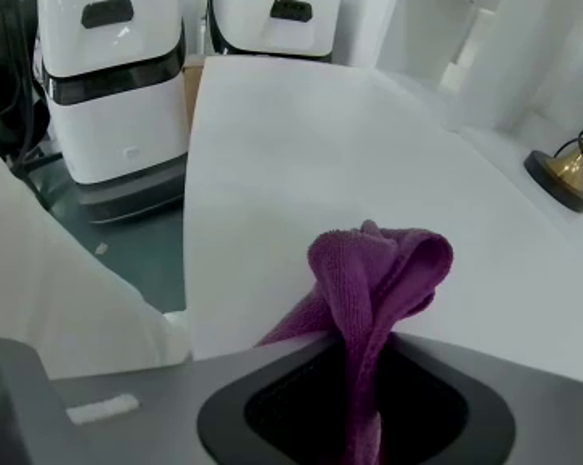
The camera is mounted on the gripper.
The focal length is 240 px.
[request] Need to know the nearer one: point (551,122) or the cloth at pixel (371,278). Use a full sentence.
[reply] For point (551,122) versus the cloth at pixel (371,278), closer to the camera is the cloth at pixel (371,278).
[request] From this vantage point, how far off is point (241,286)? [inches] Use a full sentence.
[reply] The distance from the camera to point (241,286) is 5.9 in.
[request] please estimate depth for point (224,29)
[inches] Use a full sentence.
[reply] Along the camera's viewing axis, point (224,29) is 30.9 in out.
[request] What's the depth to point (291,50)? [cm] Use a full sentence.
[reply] The depth of point (291,50) is 85.5 cm.
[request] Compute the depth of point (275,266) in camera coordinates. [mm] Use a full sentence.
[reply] Point (275,266) is at a depth of 159 mm.
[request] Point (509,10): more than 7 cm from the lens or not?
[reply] Yes
